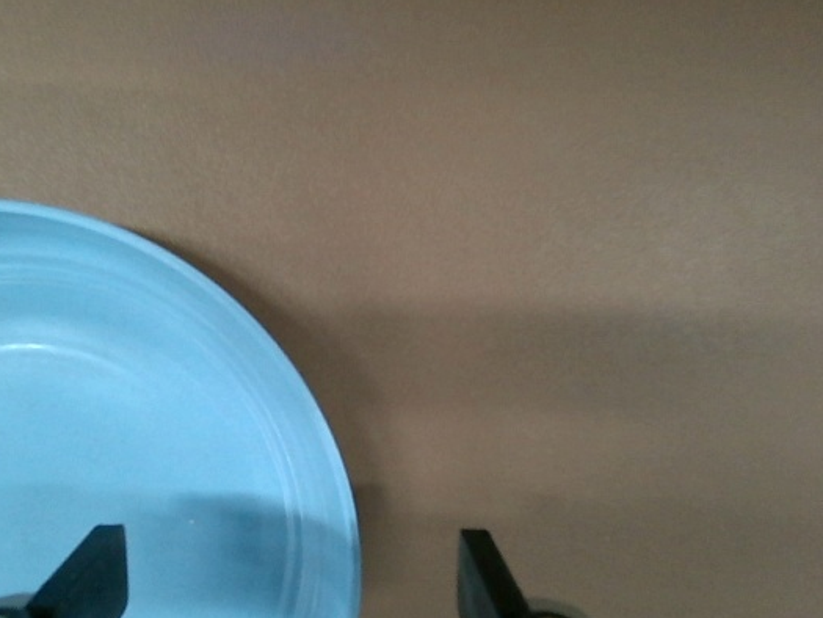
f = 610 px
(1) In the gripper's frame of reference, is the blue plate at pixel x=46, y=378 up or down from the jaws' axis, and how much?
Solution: 4.2 centimeters up
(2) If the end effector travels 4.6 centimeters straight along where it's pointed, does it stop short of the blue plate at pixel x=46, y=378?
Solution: no
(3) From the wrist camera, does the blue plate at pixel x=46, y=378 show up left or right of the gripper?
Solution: left
